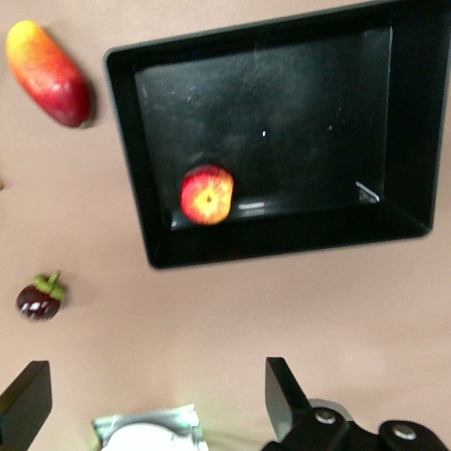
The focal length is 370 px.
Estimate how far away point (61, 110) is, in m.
0.41
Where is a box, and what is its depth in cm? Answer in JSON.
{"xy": [283, 114], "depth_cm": 45.0}
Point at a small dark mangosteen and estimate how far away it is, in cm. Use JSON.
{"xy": [38, 299], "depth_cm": 51.8}
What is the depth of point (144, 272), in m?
0.55
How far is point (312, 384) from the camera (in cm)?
62.4
